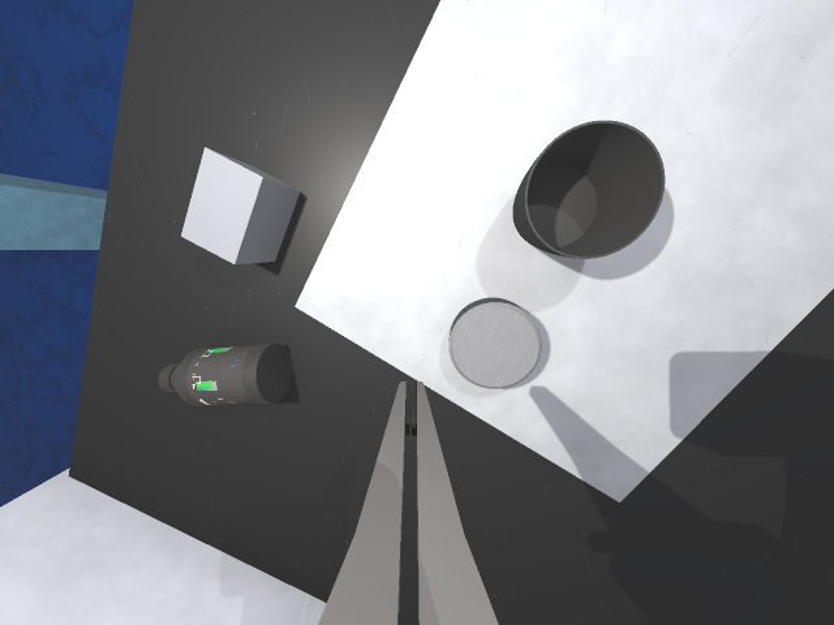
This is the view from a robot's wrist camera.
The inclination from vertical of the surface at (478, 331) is 90°.
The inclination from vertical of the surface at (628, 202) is 4°.
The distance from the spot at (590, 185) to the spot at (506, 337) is 152 mm.
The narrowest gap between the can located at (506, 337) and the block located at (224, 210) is 199 mm.
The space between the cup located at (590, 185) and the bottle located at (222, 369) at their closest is 266 mm.
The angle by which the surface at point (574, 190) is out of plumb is 90°.
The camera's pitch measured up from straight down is 14°.
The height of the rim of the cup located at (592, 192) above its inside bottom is 76 mm.
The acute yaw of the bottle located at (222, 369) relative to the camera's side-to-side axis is 6°.
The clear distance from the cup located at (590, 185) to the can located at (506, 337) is 52 mm.
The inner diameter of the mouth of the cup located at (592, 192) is 81 mm.
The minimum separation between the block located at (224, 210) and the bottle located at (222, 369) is 84 mm.
